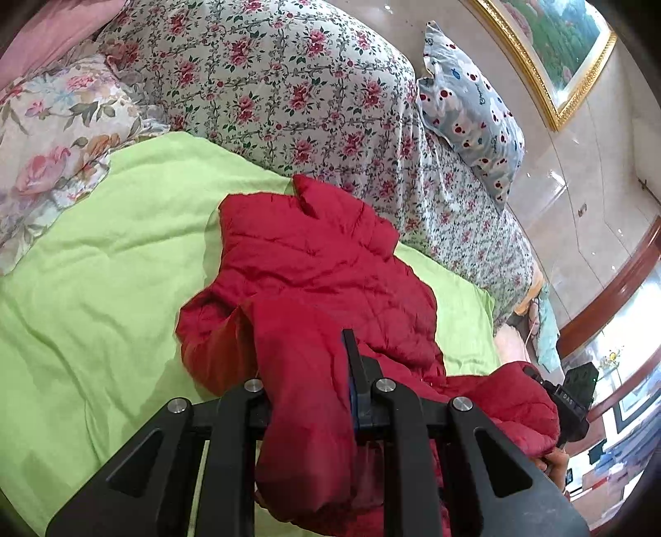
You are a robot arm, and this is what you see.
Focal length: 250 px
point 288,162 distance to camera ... 19.4 inches
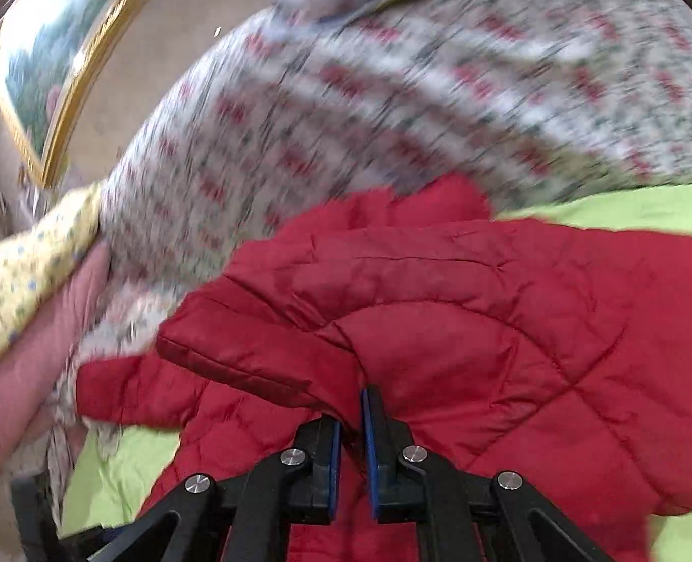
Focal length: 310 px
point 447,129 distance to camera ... 11.8 inches
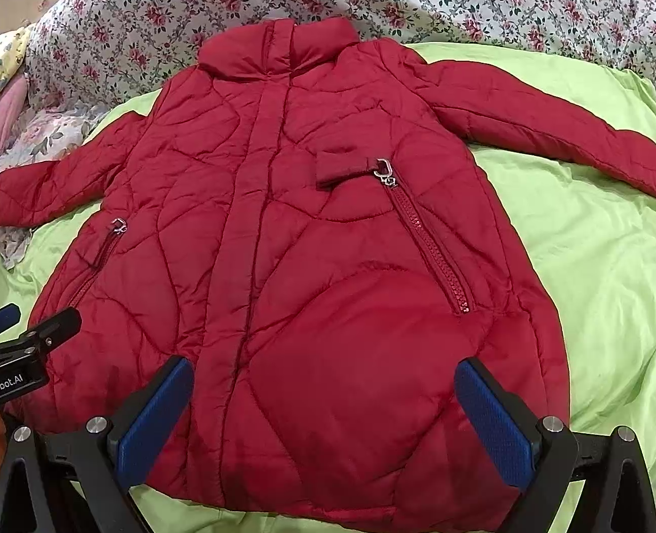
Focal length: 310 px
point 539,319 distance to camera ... 5.7 inches
